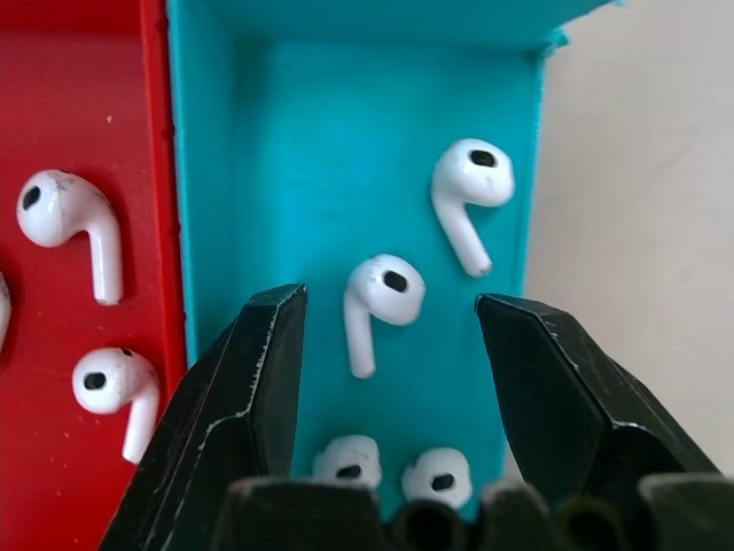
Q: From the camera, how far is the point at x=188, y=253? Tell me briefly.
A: The depth is 3.0 inches.
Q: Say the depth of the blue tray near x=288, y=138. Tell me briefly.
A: Around 4.1 inches.
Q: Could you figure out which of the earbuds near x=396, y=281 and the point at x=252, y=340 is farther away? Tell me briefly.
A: Farther: the earbuds near x=396, y=281
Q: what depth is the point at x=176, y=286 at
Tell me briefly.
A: Depth: 3.1 inches.
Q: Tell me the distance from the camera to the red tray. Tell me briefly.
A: That's 3.9 inches.
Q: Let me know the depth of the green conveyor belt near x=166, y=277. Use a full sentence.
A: I don't see the green conveyor belt anywhere in the frame.
